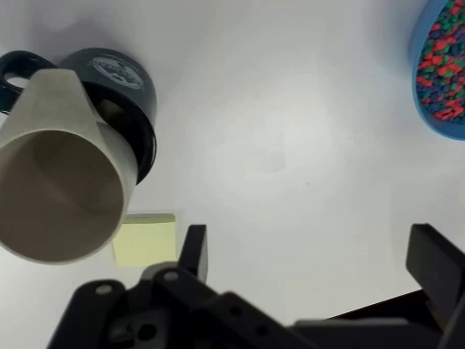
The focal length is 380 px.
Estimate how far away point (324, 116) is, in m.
0.41
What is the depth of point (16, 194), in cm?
25.4
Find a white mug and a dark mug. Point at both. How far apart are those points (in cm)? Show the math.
White mug: pixel (59, 171), depth ≈ 31.2 cm
Dark mug: pixel (116, 81), depth ≈ 29.0 cm
Difference in the image plane ≈ 8.7 cm
Depth difference = 31.2 − 29.0 = 2.2 cm
Distance = √(difference in the image plane² + depth difference²) = √(8.7² + 2.2²) = 9.0 cm
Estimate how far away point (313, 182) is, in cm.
47.1
